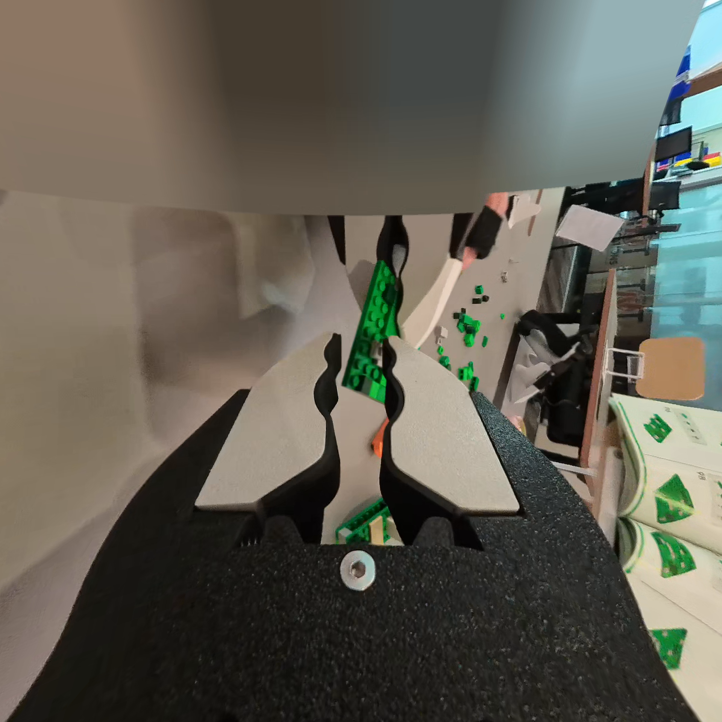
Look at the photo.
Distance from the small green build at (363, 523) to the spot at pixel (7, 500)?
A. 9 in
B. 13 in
A
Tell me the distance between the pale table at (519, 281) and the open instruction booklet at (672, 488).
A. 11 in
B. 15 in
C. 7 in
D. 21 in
B
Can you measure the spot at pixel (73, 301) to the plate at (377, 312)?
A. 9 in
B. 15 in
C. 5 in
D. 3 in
C
